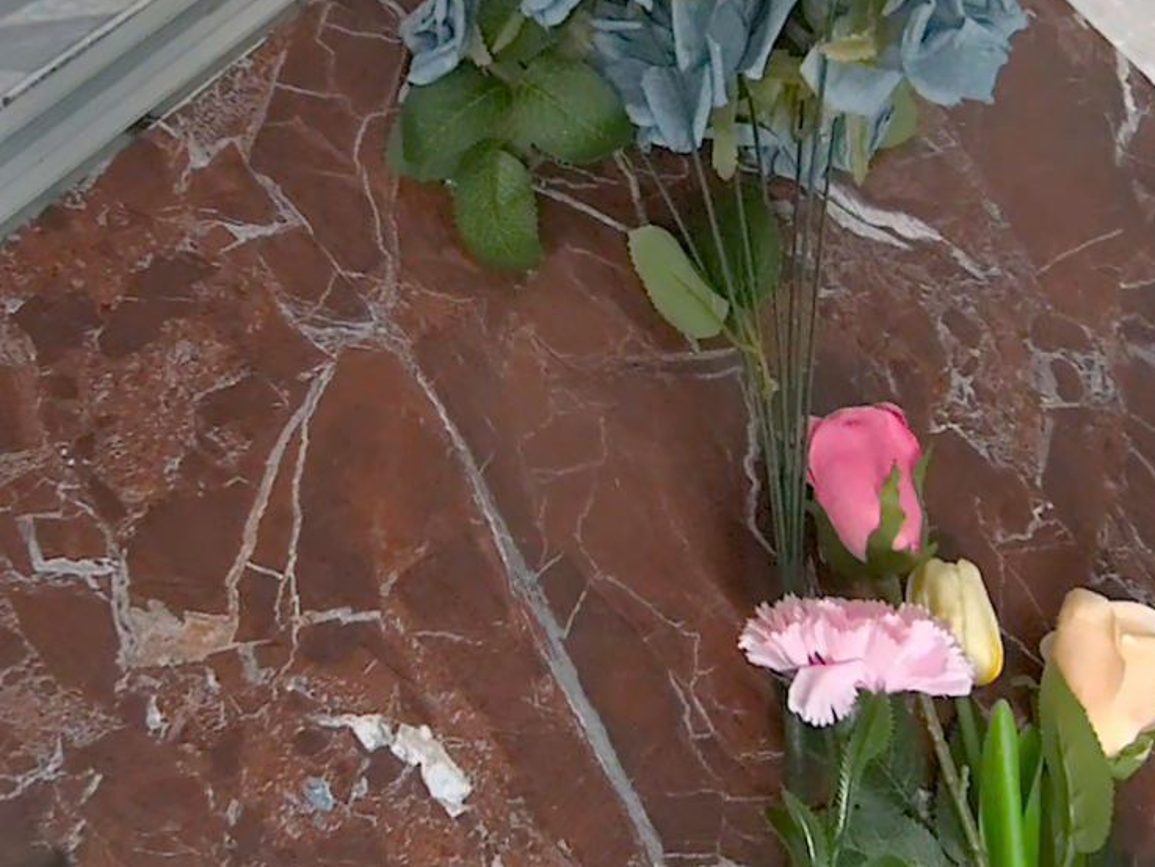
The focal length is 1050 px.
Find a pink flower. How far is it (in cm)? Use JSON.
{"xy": [847, 651], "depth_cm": 33.0}
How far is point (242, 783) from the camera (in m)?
0.331
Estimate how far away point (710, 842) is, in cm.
36.7
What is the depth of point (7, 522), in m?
0.335
